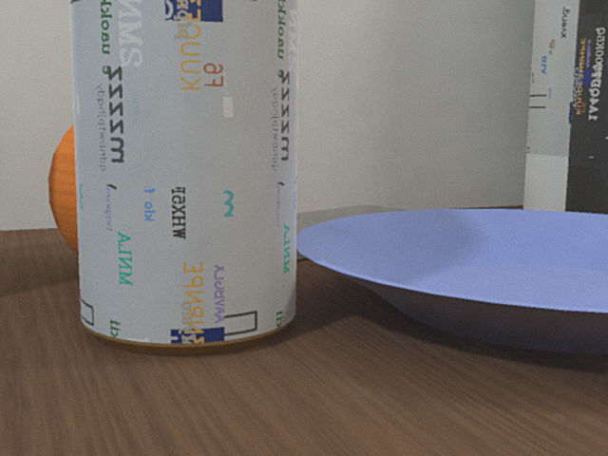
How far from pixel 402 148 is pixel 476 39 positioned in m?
0.090

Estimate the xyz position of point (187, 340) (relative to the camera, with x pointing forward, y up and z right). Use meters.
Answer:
(0.205, -0.031, -0.032)

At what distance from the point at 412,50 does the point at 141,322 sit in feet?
1.107

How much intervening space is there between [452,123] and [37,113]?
10.42 inches

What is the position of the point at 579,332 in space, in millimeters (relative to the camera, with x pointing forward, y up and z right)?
(202, -28, 73)

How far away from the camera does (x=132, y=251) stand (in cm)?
20.3

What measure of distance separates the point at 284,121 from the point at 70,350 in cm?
8.9

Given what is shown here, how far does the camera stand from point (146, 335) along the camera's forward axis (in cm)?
20.5

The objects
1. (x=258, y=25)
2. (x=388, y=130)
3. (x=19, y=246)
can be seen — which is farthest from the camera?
(x=388, y=130)

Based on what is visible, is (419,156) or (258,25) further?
(419,156)

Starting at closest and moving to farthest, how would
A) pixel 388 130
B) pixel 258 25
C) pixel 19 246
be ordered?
pixel 258 25, pixel 19 246, pixel 388 130

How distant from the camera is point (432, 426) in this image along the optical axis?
16.6 cm

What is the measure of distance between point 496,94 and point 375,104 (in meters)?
0.094

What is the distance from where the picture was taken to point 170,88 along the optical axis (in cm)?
19.4

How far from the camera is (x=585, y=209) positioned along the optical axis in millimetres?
380

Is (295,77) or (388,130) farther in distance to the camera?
(388,130)

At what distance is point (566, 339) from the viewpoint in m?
0.207

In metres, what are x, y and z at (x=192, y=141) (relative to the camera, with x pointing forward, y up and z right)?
(0.197, 0.023, -0.029)

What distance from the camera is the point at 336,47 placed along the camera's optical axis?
18.46 inches

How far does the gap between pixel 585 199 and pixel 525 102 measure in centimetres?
16.8

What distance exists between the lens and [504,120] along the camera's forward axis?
525 millimetres

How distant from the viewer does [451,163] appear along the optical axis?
51.4 centimetres

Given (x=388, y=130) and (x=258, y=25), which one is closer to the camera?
(x=258, y=25)
